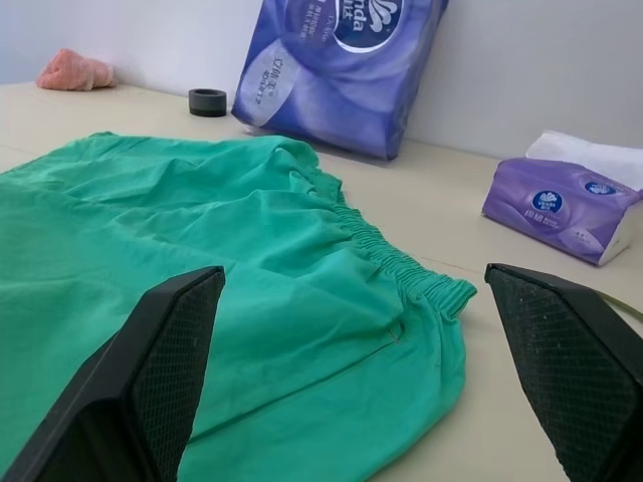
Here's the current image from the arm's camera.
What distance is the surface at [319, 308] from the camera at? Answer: About 20.2 cm from the camera.
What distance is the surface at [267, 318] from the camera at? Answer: About 19.6 cm from the camera.
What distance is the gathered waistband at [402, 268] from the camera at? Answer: About 25.9 cm from the camera.
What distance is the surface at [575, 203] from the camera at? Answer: About 32.8 cm from the camera.
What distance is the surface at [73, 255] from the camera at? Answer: About 25.3 cm from the camera.
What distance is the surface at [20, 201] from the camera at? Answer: About 27.6 cm from the camera.
